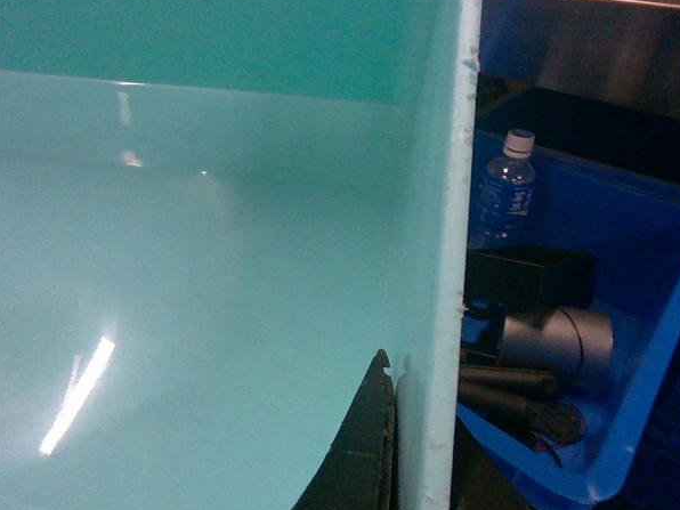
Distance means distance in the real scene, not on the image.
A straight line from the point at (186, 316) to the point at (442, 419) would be 12.7 cm long.
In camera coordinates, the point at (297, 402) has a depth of 15.5 cm.
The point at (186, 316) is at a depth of 17.1 cm.
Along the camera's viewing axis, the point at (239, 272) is 17.7 cm out.
